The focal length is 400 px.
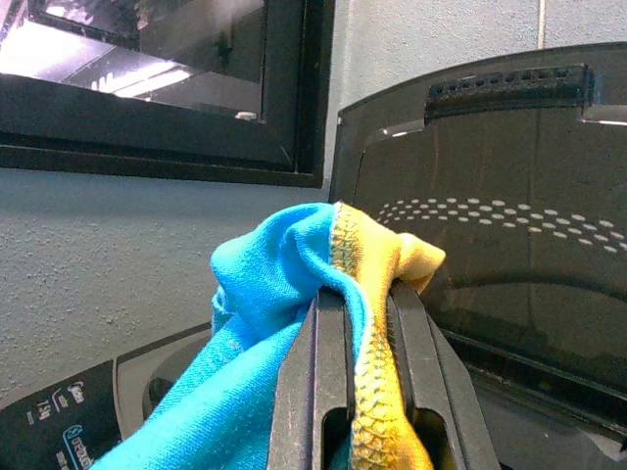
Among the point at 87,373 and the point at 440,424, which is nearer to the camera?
the point at 440,424

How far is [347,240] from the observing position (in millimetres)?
94

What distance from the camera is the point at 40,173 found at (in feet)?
1.404

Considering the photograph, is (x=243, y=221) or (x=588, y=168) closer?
(x=588, y=168)

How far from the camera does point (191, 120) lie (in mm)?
558

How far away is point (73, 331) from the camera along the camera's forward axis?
0.470 m

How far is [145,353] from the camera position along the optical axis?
1.235ft

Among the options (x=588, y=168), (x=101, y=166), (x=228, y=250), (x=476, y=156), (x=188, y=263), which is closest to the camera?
(x=228, y=250)

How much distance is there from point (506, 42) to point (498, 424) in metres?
0.462

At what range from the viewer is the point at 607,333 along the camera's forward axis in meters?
0.334

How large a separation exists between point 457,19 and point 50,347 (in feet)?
2.241

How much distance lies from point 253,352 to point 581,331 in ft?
1.178

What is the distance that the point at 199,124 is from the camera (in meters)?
0.569

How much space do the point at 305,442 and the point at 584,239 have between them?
36.7 centimetres

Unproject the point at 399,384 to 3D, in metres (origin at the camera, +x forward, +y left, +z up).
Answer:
(0.072, -0.015, -0.029)

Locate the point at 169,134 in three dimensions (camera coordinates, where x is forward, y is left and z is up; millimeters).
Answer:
(538, 200, 128)

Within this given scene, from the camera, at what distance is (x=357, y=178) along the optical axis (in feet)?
1.646

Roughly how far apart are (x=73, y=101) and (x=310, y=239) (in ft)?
1.573

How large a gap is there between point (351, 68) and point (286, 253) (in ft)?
2.157

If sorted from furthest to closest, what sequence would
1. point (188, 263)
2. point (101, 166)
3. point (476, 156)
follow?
point (188, 263), point (101, 166), point (476, 156)

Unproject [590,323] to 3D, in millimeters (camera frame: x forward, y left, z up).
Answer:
(343, -238, -83)

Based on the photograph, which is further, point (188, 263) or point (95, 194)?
point (188, 263)

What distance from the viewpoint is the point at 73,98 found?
0.454 meters
